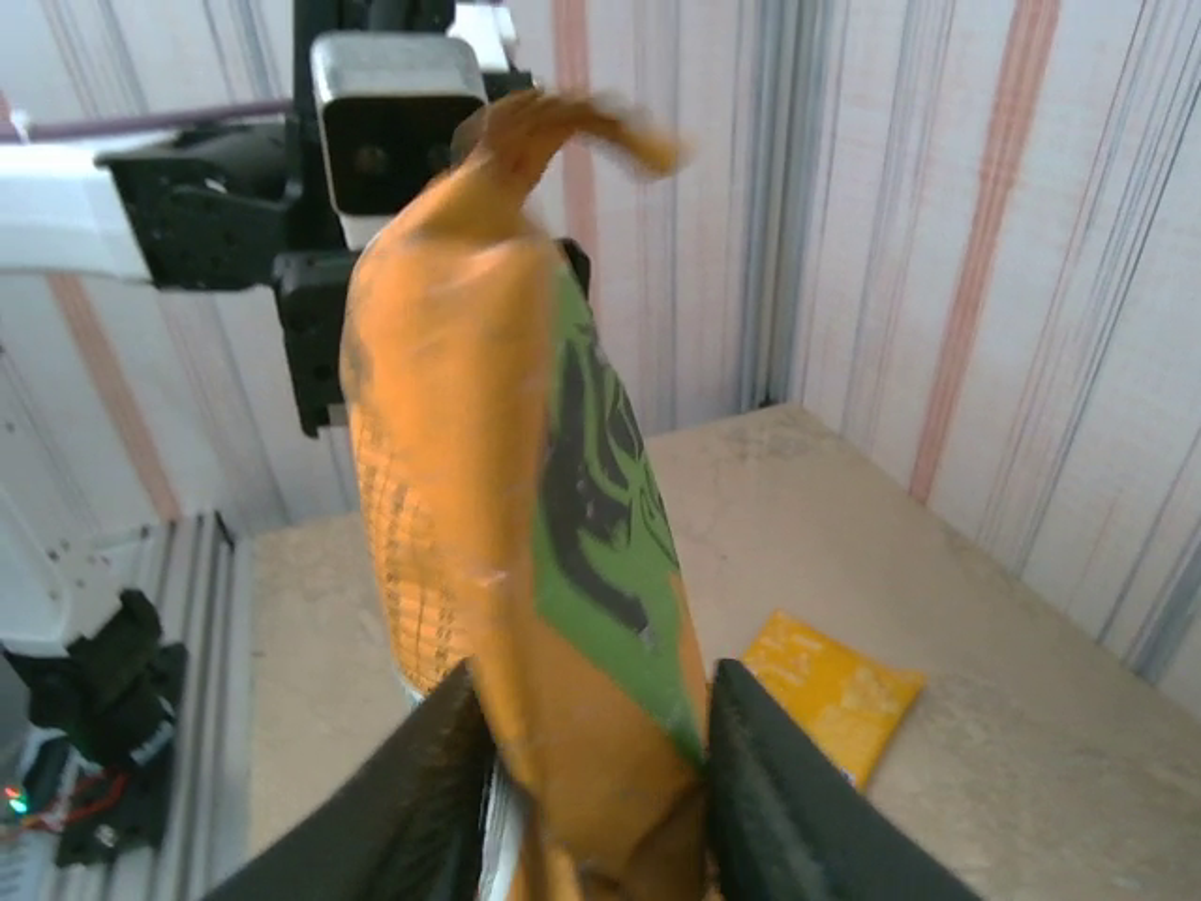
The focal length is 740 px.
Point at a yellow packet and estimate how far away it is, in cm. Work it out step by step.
Location: (849, 699)
Edges: (750, 648), (892, 732)
Apparent size = sqrt((892 - 750)**2 + (732 - 648)**2) = 165 px
True size ~ 12.4 cm
Distance = focal length * true size / apparent size = 740 * 12.4 / 165 = 55.6 cm
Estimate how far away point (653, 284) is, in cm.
92.6
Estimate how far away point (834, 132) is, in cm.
82.1
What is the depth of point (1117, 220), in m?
0.548
